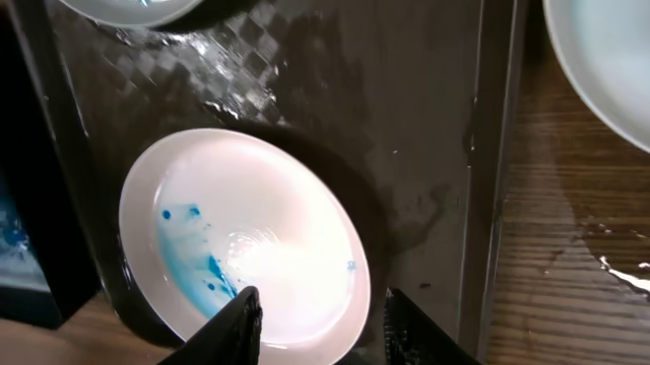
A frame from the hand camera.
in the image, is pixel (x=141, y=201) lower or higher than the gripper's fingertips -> In the image, pixel (x=141, y=201) appears higher than the gripper's fingertips.
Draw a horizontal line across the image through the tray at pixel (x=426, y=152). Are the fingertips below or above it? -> The fingertips appear below the tray at pixel (x=426, y=152) in the image.
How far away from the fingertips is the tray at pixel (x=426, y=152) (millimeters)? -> From the fingertips, the distance to the tray at pixel (x=426, y=152) comes to 110 millimeters.
